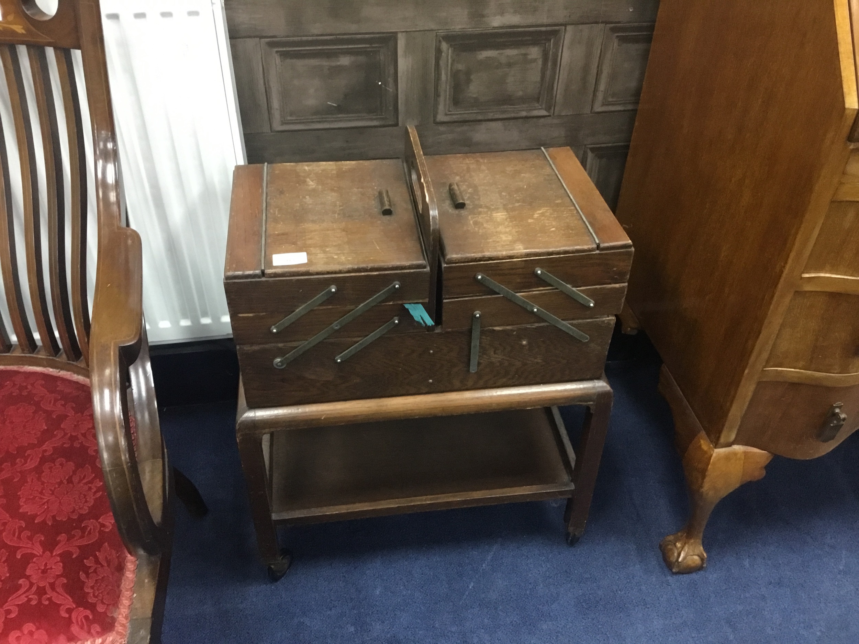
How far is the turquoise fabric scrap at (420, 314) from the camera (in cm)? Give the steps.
Edge pixels: (404, 304), (433, 324)
Actual size ≈ 4.7 cm
Size in pixels = sqrt((433 - 404)^2 + (324 - 304)^2) = 35 px
Focal length ≈ 690 px
Depth = focal length * actual size / size in pixels = 690 * 4.7 / 35 = 92.7 cm
